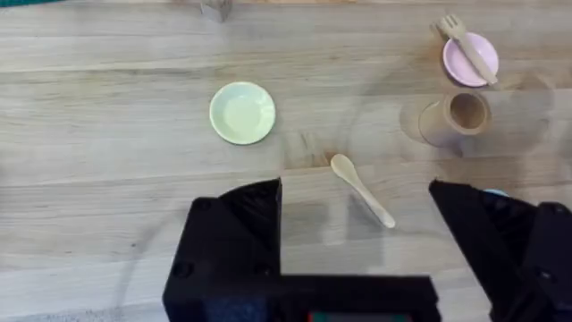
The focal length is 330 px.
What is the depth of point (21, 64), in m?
0.391
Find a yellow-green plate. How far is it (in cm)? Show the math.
Pixel: (241, 113)
Endpoints: (209, 113), (275, 113)
Size in the image = 275 - 209 = 66 px
True size: about 8.0 cm
Depth = focal length * true size / size in the image = 330 * 8.0 / 66 = 40.0 cm
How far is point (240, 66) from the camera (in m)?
0.420
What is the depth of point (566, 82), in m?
0.468
